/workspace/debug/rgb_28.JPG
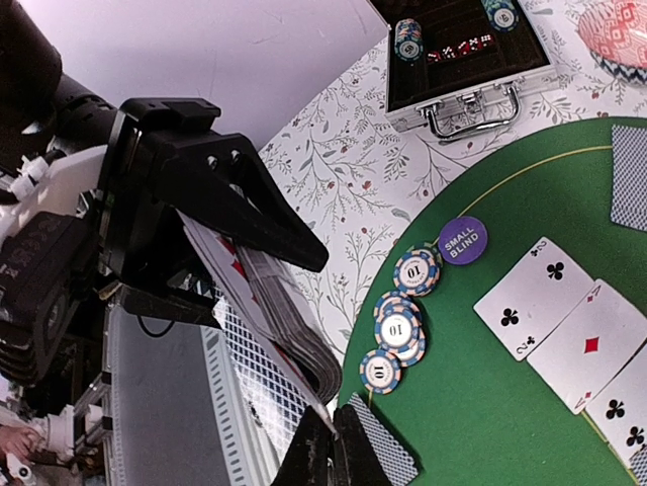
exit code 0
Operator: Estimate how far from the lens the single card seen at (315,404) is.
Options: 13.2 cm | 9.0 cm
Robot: 9.0 cm
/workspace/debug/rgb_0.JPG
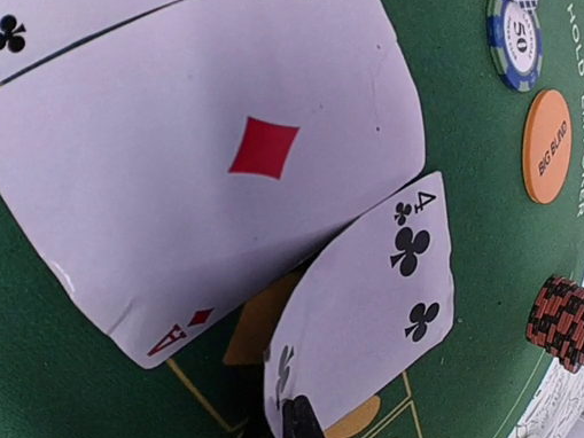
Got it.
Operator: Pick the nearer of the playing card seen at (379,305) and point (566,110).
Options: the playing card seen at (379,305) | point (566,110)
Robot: the playing card seen at (379,305)
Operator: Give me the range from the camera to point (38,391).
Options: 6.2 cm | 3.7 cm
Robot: 6.2 cm
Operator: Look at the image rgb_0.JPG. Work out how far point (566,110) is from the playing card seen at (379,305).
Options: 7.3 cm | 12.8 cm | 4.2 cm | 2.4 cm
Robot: 12.8 cm
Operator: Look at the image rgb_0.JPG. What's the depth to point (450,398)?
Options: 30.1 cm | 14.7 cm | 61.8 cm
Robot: 14.7 cm
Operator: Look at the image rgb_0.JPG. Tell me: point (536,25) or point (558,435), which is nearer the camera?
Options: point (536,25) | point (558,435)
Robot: point (536,25)
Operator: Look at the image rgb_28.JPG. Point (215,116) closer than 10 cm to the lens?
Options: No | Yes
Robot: No
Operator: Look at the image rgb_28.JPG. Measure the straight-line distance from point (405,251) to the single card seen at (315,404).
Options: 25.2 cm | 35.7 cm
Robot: 25.2 cm
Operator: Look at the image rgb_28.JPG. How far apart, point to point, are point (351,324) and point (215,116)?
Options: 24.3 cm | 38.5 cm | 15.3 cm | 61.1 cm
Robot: 24.3 cm
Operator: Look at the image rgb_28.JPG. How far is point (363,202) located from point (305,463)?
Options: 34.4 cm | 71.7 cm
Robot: 34.4 cm
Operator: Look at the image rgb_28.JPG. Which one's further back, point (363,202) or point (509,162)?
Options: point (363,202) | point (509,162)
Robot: point (363,202)
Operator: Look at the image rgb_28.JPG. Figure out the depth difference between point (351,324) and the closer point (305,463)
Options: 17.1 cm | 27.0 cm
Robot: 27.0 cm
